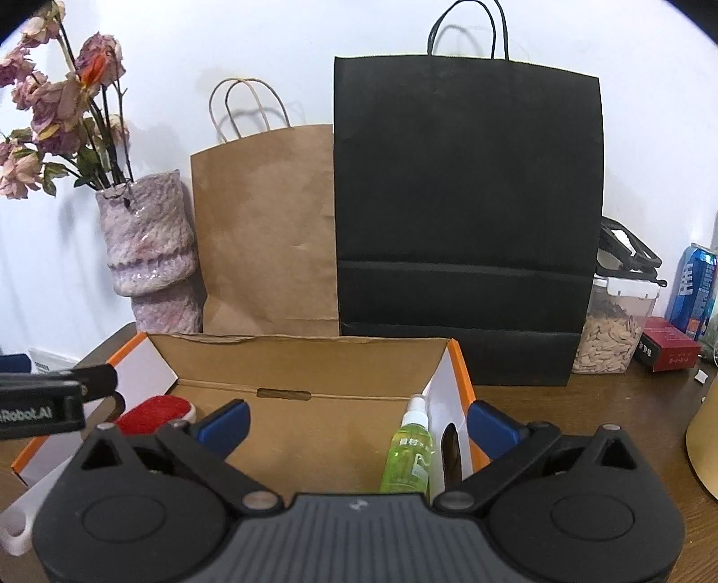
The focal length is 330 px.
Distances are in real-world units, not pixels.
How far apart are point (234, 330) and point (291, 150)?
23.6cm

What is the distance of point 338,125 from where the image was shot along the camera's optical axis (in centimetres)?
26.2

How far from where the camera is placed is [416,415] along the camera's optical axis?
270 mm

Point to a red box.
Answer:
(669,350)

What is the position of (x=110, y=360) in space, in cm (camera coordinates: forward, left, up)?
(26.8, 25.5, -3.7)

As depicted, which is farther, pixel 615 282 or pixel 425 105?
pixel 615 282

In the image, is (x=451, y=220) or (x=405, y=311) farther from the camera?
(x=405, y=311)

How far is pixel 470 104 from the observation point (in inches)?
9.16

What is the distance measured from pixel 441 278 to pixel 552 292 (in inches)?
4.45

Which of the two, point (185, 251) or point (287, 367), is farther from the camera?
point (185, 251)

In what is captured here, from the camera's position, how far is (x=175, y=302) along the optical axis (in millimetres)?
414

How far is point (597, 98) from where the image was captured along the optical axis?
7.58 inches

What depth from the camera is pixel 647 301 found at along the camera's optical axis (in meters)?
0.274

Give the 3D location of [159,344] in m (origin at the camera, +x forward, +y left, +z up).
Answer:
(0.331, 0.229, -0.023)

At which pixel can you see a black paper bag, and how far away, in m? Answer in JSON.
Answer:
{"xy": [467, 215], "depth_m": 0.276}

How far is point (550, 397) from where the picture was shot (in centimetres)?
31.1

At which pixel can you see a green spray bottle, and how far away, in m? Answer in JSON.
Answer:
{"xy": [409, 453], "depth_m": 0.231}

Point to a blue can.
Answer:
(693, 287)

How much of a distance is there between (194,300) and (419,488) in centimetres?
40.5

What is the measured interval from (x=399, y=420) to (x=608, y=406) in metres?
0.235

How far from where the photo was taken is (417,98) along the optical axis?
240 millimetres
